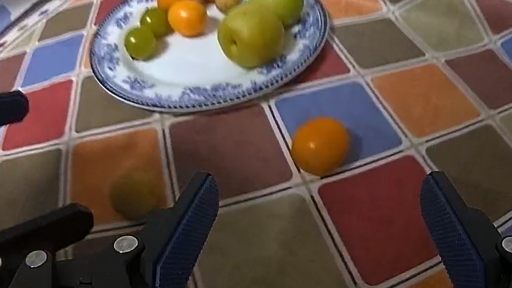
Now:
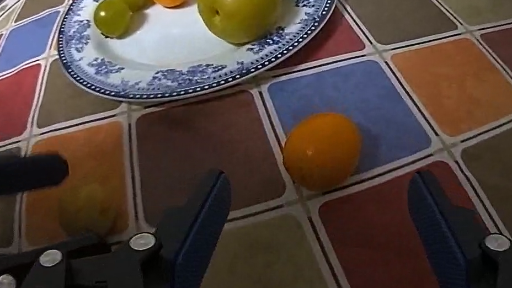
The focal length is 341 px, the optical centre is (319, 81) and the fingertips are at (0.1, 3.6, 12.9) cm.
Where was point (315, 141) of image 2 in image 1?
[315, 137]
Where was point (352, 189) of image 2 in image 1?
[343, 175]
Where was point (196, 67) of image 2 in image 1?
[218, 85]
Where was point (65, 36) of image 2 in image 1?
[97, 56]
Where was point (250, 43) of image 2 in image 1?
[259, 67]
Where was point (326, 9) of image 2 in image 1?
[319, 41]
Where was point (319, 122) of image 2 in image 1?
[318, 124]
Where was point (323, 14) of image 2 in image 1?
[317, 45]
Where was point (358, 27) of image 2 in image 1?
[345, 55]
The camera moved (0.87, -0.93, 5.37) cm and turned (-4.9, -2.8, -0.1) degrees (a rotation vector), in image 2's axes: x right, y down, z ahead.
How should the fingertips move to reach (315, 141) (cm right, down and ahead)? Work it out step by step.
Match in image 1: (315, 137)
Lens distortion: small
Corrected for the turn = (315, 137) rotated by (4.9, 2.8, 0.1) degrees = (332, 107)
Parallax in y = 107 - 141 = -34 px
Pixels from centre = 107 - 81 = 26 px
Depth = (focal length · move down - pixels from centre · move ahead) / parallax = (341 · (-0.93) - 26 · 5.37) / (-34) = (-317.13 - 139.62) / (-34) = -456.75 / (-34) = 13.4 cm
Right of the camera = (x - centre x) · depth / focal length = (315 - 319) · 13.4 / 341 = -0.2 cm
Down from the camera = (y - centre y) · depth / focal length = (141 - 81) · 13.4 / 341 = 2.4 cm
Offset = (right, down, depth) - fingertips = (-0.2, 2.4, 13.4) - (0.1, 3.6, 12.9) = (-0.3, -1.2, 0.5) cm
Would the fingertips close on that exact spot? maybe
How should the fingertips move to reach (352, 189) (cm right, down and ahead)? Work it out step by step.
Match in image 1: (343, 175)
Lens distortion: small
Corrected for the turn = (343, 175) rotated by (4.9, 2.8, 0.1) degrees = (359, 145)
Parallax in y = 145 - 189 = -44 px
Pixels from centre = 145 - 81 = 64 px
Depth = (focal length · move down - pixels from centre · move ahead) / parallax = (341 · (-0.93) - 64 · 5.37) / (-44) = (-317.13 - 343.68) / (-44) = -660.81 / (-44) = 15.0 cm
Right of the camera ≈ 1.5 cm
Down from the camera ≈ 4.9 cm
Offset = (right, down, depth) - fingertips = (1.5, 4.9, 15.0) - (0.1, 3.6, 12.9) = (1.4, 1.3, 2.1) cm
Would the fingertips close on that exact spot? no
